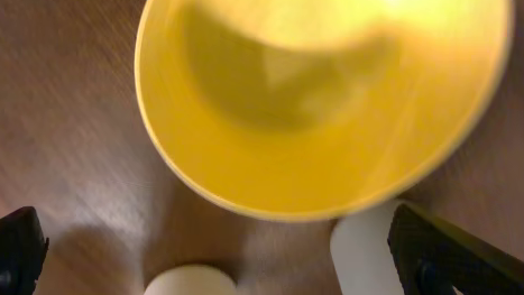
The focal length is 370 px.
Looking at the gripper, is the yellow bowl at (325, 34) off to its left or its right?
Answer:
Right.
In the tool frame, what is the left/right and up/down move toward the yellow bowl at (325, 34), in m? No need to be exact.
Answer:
Right 0.05 metres, up 0.03 metres.
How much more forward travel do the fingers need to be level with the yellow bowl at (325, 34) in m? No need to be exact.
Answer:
0.08 metres.
